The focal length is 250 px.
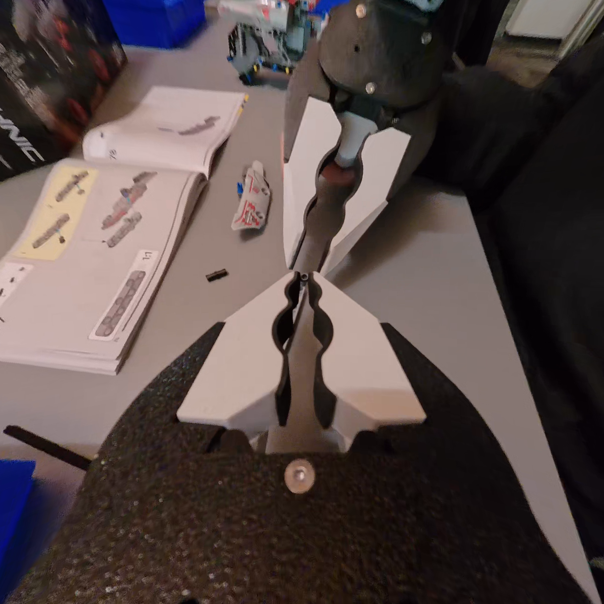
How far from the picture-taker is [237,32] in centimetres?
32.8

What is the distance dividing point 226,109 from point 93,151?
0.166 meters

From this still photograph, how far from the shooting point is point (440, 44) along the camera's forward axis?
0.146m

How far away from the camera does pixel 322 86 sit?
0.494 feet

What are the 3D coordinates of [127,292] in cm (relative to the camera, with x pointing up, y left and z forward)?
(0.7, 12.9, 18.7)

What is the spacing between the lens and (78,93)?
28.7 centimetres

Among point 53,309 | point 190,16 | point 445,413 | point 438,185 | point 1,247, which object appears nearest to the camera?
point 445,413

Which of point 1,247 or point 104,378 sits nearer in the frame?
point 104,378

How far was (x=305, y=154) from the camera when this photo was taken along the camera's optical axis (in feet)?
0.503

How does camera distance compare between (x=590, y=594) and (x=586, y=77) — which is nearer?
(x=590, y=594)

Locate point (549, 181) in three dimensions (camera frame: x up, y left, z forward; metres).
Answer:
(0.099, -0.203, 0.208)

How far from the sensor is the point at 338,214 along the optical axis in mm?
242

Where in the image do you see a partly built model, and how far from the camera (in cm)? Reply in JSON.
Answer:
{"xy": [265, 39], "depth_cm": 34.3}

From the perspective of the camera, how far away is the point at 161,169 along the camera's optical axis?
24.1 centimetres

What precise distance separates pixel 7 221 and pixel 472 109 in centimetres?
41.8

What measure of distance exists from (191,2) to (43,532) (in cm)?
70.1

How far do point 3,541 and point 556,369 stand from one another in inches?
12.50

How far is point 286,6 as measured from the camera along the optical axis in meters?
0.296
